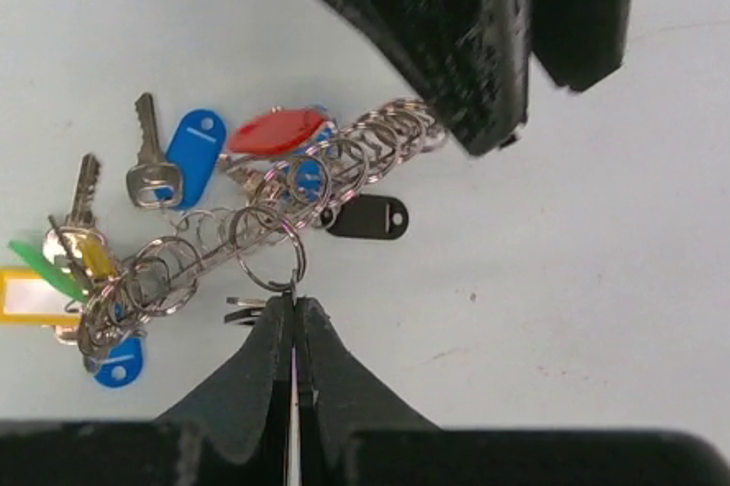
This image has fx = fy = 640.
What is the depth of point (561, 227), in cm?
36.9
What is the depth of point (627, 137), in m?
0.391
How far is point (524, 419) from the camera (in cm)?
35.1
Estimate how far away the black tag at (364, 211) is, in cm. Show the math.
True size: about 2.2 cm
Edge pixels: (363, 238), (366, 194)
Size in the image = sqrt((366 - 363)^2 + (238 - 194)^2) = 44 px
Distance from the camera = focal length * true size / size in the image = 640 * 2.2 / 44 = 32.0 cm
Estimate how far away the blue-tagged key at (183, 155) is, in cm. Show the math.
True size: about 2.3 cm
Edge pixels: (167, 148), (214, 169)
Size in the image = sqrt((214 - 167)^2 + (169 - 148)^2) = 51 px
Distance from the camera = focal length * true size / size in the image = 640 * 2.3 / 51 = 28.9 cm
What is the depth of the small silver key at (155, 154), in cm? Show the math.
True size: about 4.5 cm
Edge pixels: (155, 109), (155, 207)
Size in the image = 207 - 109 = 98 px
Distance from the camera = focal length * true size / size in the image = 640 * 4.5 / 98 = 29.4 cm
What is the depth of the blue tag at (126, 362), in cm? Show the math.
True size: about 2.2 cm
Edge pixels: (98, 380), (143, 353)
Size in the image = sqrt((143 - 98)^2 + (380 - 353)^2) = 52 px
Distance from the camera = focal length * true size / size in the image = 640 * 2.2 / 52 = 27.1 cm
